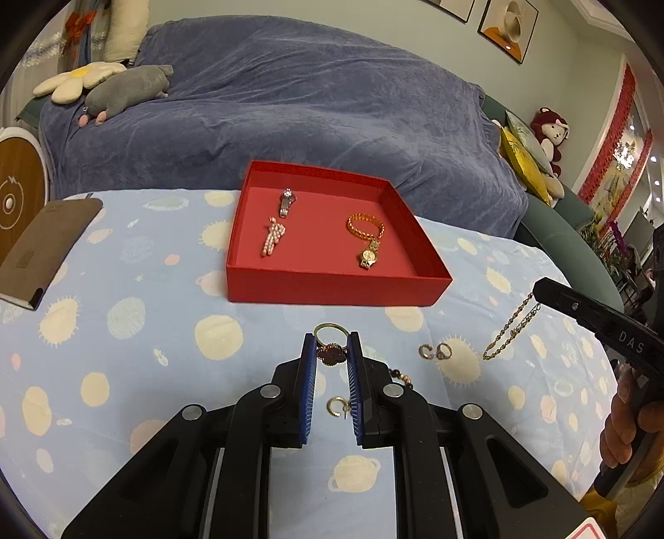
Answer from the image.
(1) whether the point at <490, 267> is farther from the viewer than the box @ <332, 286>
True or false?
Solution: true
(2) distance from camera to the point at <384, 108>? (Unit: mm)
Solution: approximately 995 mm
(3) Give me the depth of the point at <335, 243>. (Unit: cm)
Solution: approximately 34.3 cm
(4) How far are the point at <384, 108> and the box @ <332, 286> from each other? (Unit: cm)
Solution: approximately 112.5 cm
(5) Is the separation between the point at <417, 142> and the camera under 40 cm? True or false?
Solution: false
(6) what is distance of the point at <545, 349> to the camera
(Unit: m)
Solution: approximately 0.309 m
